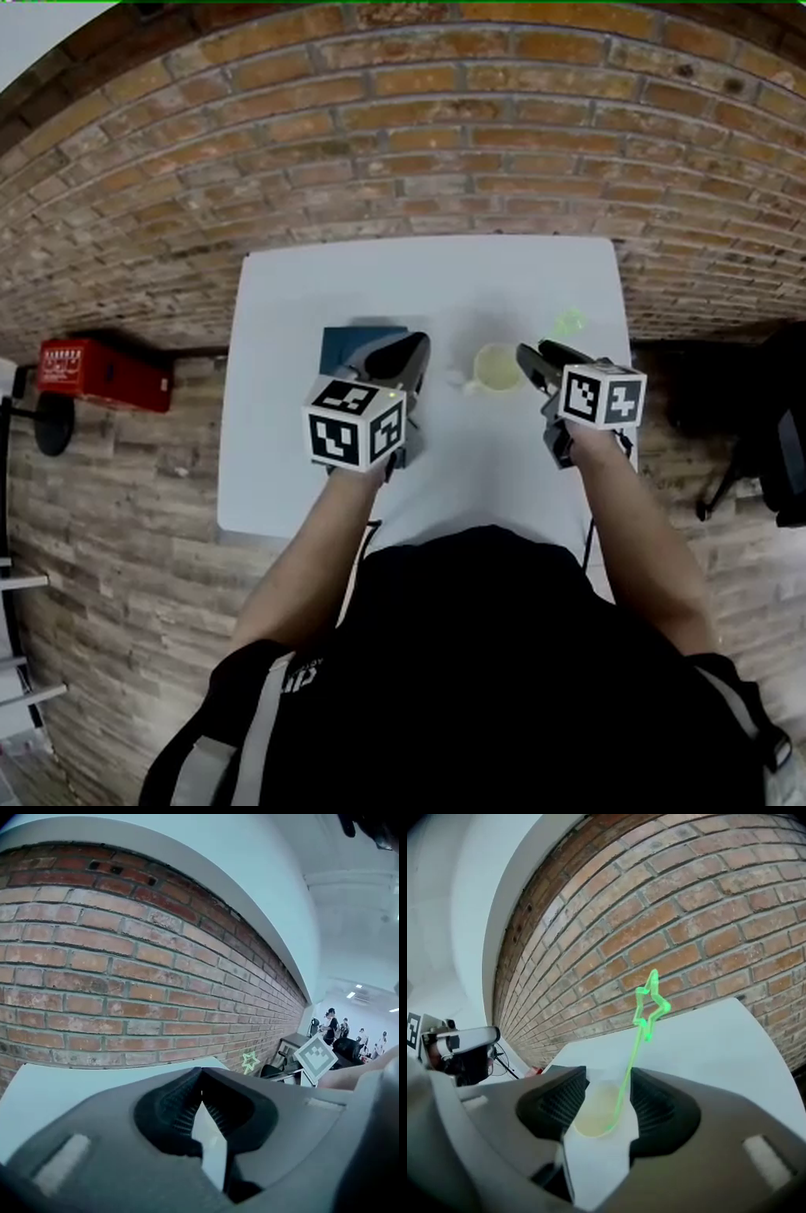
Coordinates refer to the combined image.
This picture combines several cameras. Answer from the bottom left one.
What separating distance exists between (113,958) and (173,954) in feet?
0.58

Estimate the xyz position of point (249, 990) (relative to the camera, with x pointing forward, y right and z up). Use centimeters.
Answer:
(63.4, 28.7, 13.1)

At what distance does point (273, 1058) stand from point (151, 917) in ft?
6.09

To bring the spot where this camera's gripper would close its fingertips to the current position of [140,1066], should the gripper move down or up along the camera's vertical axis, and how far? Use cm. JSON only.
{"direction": "down", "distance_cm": 14.4}

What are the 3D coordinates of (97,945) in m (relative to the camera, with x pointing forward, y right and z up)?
(0.222, -0.268, 0.179)

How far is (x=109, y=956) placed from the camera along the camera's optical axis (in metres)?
0.25

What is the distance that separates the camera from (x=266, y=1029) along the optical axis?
952 millimetres

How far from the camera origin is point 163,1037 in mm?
415

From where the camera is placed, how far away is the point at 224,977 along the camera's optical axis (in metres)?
0.50

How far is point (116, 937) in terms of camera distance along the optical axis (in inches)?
9.62

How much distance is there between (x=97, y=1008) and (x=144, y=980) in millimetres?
158

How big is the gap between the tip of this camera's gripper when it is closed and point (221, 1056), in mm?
597

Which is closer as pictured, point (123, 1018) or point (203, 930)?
point (123, 1018)

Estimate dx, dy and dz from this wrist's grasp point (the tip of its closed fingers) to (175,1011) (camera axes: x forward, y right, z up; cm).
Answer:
(30.4, -9.2, 5.9)

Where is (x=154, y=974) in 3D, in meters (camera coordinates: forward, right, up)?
(0.336, -0.137, 0.121)

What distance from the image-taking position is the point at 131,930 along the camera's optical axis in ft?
0.85

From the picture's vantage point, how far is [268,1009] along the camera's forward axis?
85.9cm

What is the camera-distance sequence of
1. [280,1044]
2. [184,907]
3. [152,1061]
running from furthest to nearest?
[280,1044]
[152,1061]
[184,907]

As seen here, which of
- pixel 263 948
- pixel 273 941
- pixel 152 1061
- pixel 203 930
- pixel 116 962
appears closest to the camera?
pixel 116 962

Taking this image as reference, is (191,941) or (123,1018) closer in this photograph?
(123,1018)

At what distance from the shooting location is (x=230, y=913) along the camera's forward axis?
0.41 meters

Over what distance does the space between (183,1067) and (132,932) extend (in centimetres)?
51.5

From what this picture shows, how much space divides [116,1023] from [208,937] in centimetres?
43.8

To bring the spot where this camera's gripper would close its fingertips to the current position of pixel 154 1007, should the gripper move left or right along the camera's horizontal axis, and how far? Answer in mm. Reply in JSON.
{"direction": "left", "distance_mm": 152}

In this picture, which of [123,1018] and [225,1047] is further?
[225,1047]

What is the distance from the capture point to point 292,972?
821 millimetres

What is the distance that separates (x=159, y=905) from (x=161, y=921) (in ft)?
0.18
